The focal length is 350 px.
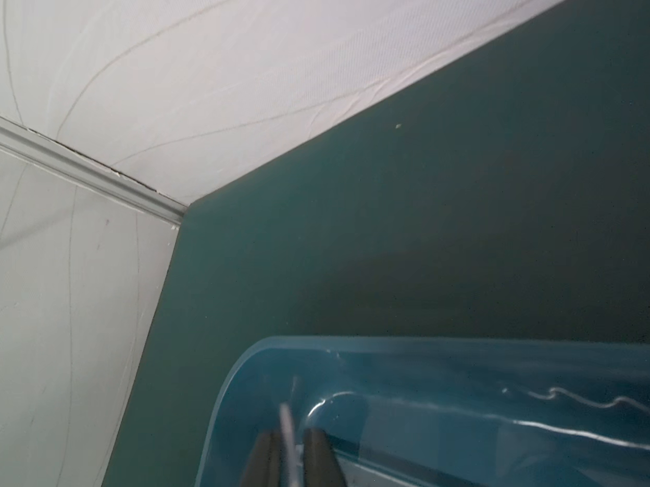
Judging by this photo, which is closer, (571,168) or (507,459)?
(507,459)

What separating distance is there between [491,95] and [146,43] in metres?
0.277

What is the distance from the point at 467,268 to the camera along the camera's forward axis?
202mm

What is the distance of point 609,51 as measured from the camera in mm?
200

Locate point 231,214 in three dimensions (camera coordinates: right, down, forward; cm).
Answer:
(-12.2, -3.4, 43.7)

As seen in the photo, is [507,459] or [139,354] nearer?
[507,459]

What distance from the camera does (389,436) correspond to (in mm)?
192

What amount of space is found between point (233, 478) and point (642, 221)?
0.231 meters

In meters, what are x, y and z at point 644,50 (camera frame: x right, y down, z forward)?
(0.146, -0.084, 0.188)

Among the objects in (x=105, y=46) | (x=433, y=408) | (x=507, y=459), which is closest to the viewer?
(x=507, y=459)

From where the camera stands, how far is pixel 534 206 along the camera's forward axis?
0.630 feet

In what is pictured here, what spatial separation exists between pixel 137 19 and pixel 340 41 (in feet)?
0.550

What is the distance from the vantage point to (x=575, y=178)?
18.5 cm

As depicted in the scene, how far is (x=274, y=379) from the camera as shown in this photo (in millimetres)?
209

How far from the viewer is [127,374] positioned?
49.5cm

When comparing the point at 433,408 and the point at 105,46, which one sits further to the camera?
the point at 105,46

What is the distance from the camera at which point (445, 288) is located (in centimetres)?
20.6

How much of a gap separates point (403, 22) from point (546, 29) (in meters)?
0.087

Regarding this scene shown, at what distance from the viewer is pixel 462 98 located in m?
0.253

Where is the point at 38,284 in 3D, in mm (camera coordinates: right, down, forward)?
(-400, 53, 436)

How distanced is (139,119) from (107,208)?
199mm

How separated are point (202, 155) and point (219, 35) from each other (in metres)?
0.178

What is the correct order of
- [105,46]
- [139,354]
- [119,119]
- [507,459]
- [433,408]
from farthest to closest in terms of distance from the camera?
1. [139,354]
2. [119,119]
3. [105,46]
4. [433,408]
5. [507,459]
